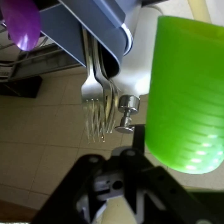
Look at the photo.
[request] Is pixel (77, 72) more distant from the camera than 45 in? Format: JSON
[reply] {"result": false}
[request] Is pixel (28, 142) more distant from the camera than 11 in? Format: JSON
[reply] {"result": true}
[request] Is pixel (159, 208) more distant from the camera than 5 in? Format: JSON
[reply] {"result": false}
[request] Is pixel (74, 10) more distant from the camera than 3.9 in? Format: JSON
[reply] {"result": true}
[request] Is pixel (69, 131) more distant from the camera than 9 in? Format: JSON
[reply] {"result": true}
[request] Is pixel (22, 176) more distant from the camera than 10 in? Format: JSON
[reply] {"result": true}
